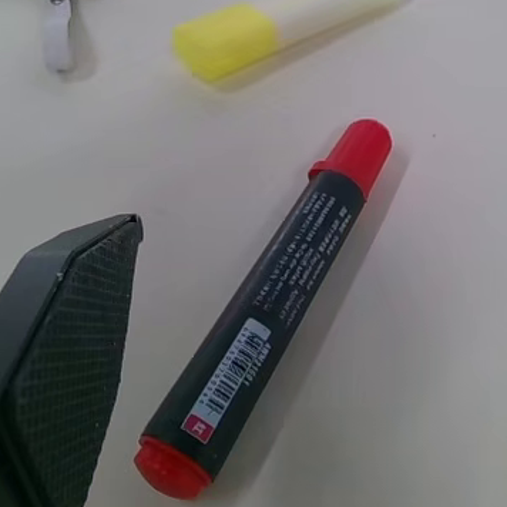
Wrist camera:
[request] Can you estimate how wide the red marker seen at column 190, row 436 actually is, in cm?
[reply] approximately 1.8 centimeters
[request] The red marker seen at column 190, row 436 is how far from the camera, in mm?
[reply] approximately 125 millimeters
